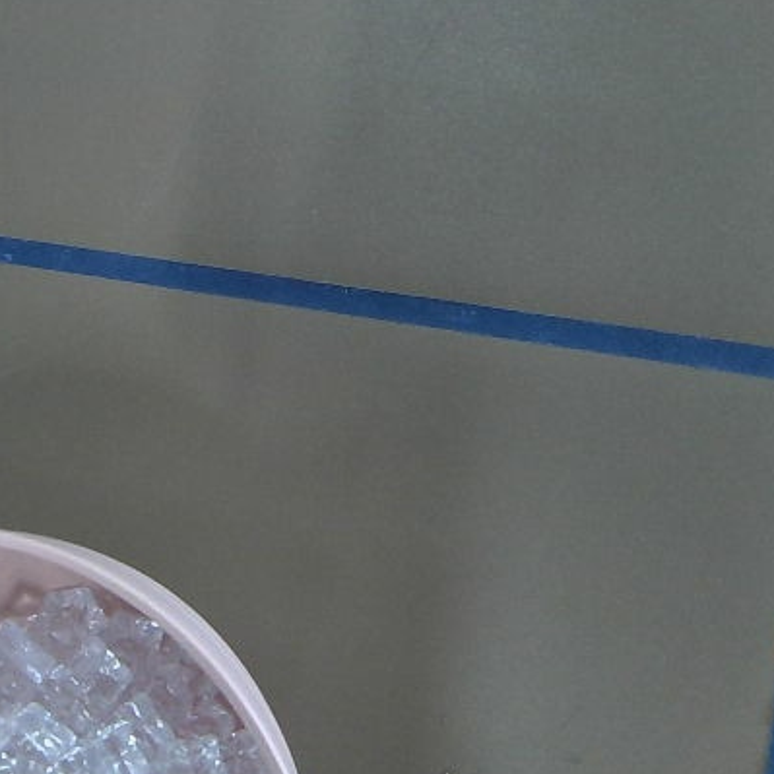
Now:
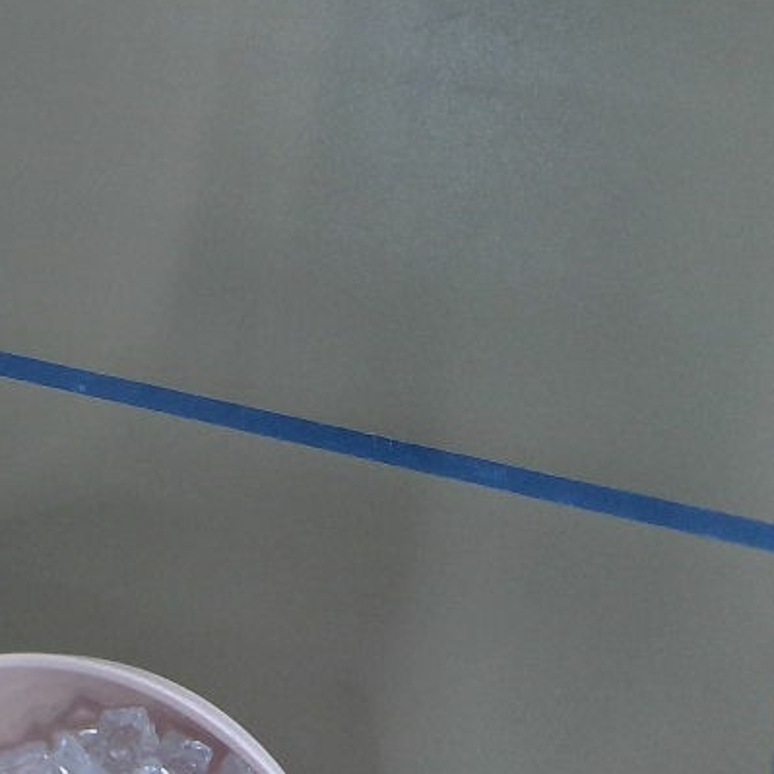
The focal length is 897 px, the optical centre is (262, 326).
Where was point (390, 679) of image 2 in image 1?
[358, 545]
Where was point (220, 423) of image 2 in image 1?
[159, 284]
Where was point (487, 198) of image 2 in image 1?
[443, 7]
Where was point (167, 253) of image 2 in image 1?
[91, 101]
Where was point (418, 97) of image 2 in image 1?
out of view
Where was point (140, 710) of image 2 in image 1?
[82, 590]
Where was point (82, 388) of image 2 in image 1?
[9, 258]
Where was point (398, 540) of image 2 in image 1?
[360, 396]
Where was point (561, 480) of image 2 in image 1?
[538, 317]
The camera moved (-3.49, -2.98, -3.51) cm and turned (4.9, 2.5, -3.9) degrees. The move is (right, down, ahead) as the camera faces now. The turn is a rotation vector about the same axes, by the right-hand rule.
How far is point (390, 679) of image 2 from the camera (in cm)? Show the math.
Match in image 1: (358, 545)
Lens distortion: small
Without the rotation = (358, 545) rotated by (-4.9, -2.5, 3.9) degrees = (302, 632)
Parallax in x = 302 - 390 = -88 px
Pixels from centre = 302 - 262 = 40 px
Depth = (focal length * move right - pixels from centre * move ahead) / parallax = (897 * (-3.49) - 40 * (-3.51)) / (-88) = (-3130.53 - (-140.4)) / (-88) = -2990.13 / (-88) = 34.0 cm
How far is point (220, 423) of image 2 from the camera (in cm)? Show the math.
Match in image 1: (159, 284)
Lens distortion: small
Without the rotation = (159, 284) rotated by (-4.9, -2.5, 3.9) degrees = (120, 352)
Parallax in x = 120 - 220 = -100 px
Pixels from centre = 120 - 262 = -142 px
Depth = (focal length * move right - pixels from centre * move ahead) / parallax = (897 * (-3.49) - (-142) * (-3.51)) / (-100) = (-3130.53 - 498.42) / (-100) = -3628.95 / (-100) = 36.3 cm
